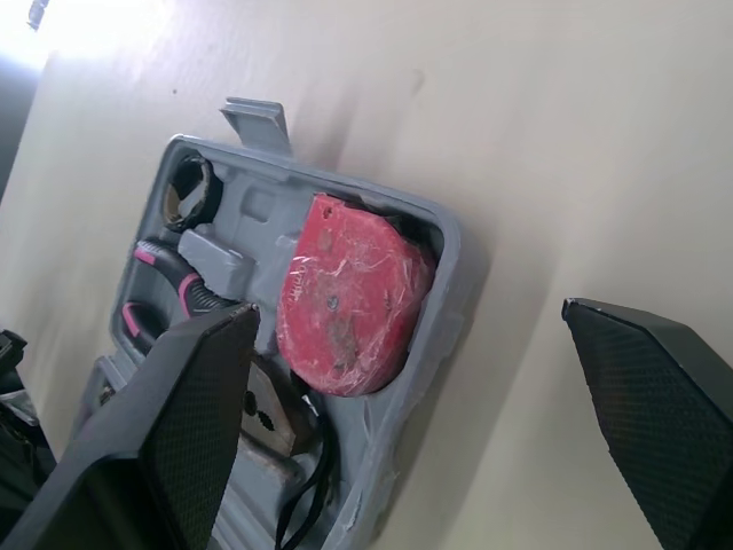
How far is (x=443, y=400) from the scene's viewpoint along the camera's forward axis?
125 mm

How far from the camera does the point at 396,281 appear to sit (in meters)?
0.12

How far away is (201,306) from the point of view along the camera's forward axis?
0.20 m

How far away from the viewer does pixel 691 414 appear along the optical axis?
6.2 centimetres

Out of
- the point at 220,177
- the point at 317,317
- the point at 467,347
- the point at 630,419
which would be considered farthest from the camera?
the point at 220,177

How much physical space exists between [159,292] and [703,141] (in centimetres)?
24.5

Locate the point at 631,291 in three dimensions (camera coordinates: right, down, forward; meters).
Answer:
(0.058, 0.004, 0.099)

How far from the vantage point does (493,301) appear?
0.12 meters

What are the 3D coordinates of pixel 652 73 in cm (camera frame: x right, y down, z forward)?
(6.7, -4.7, 10.6)

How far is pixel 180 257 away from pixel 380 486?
15.1 centimetres

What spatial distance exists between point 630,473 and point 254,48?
0.836ft

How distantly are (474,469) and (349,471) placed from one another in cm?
4.2

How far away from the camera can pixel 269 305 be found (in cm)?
17.5

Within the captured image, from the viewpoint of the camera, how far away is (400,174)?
151 mm

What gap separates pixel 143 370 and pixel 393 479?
87mm

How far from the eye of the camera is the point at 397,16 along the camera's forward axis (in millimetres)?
170

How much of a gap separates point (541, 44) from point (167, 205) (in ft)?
0.64

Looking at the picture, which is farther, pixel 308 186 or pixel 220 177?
pixel 220 177

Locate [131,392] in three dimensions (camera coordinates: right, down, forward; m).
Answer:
(-0.033, 0.017, 0.062)

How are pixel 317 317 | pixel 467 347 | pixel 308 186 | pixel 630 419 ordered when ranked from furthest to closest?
pixel 308 186 → pixel 317 317 → pixel 467 347 → pixel 630 419

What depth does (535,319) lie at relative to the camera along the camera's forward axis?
0.11 meters

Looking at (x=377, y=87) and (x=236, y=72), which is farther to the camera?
(x=236, y=72)
